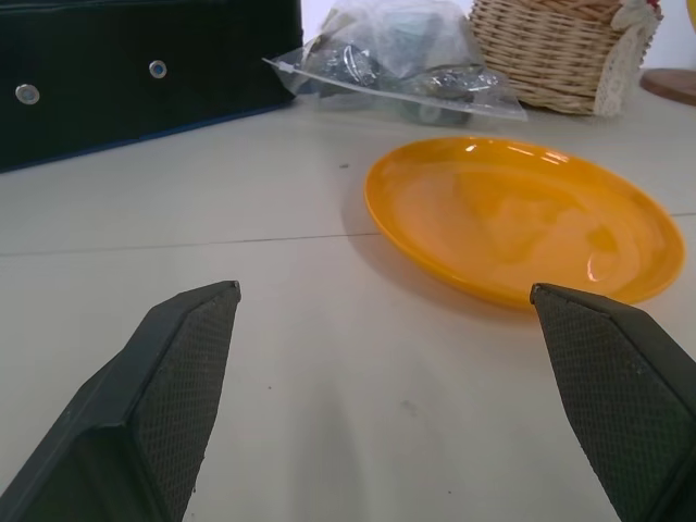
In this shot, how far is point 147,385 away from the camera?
2.39 inches

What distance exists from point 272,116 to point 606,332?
41.6cm

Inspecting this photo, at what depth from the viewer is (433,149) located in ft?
1.133

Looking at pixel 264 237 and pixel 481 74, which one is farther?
pixel 481 74

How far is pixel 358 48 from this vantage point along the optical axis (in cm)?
42.2

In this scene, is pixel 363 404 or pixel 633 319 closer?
pixel 633 319

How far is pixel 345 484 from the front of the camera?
15.2 centimetres

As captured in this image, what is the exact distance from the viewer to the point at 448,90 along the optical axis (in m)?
0.415

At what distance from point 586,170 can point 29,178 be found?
426mm

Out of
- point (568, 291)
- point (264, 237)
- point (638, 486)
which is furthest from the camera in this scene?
point (264, 237)

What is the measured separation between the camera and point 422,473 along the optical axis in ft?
0.509

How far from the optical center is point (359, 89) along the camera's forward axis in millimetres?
421

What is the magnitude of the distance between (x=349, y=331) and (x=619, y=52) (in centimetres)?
43.3

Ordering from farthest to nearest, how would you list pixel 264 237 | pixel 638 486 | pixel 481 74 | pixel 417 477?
pixel 481 74 → pixel 264 237 → pixel 417 477 → pixel 638 486

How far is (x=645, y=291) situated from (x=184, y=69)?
0.378m

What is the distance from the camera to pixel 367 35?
427 millimetres

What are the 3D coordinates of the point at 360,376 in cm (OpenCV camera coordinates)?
(0.5, 5.1, 19.0)

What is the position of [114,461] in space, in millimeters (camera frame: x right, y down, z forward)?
(-31, 27, 56)

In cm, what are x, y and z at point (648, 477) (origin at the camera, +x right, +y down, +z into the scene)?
(4.5, 3.3, 6.4)

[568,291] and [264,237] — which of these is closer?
[568,291]

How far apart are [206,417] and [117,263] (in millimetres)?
199

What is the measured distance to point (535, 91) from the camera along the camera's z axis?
49.4 centimetres

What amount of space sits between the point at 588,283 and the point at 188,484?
23.9 cm
